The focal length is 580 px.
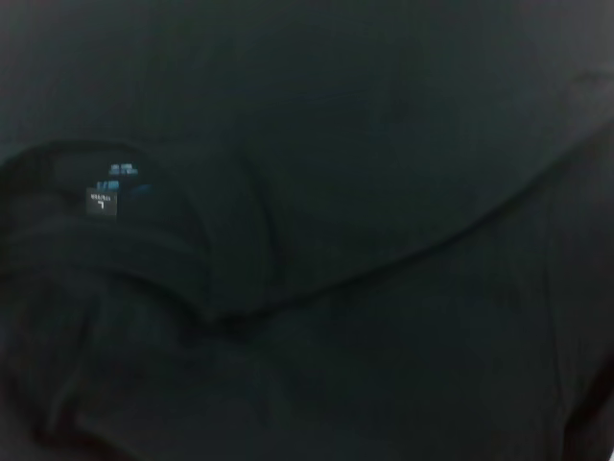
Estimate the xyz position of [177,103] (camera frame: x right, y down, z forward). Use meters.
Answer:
(-0.083, -0.079, 0.360)

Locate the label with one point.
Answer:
(112,187)

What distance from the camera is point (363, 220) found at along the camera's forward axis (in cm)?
27.9

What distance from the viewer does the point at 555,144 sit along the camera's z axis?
26.6cm

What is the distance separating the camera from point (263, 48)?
1.173 ft

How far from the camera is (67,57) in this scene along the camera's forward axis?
1.372 feet

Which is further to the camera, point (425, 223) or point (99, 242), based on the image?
point (99, 242)

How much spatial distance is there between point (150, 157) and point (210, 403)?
156 millimetres

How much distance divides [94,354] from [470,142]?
212 mm

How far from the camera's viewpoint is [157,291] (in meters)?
0.298

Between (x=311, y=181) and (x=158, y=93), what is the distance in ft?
0.440

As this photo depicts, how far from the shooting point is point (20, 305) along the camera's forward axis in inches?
12.72

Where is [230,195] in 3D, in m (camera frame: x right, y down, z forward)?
(-0.044, -0.019, 0.313)

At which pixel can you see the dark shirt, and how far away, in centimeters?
[385, 193], 28.3 centimeters

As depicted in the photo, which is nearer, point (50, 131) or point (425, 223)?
point (425, 223)

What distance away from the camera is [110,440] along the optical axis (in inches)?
10.57

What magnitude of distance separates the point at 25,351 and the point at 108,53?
0.210 metres

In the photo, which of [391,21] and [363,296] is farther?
[391,21]

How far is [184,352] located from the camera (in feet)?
0.907
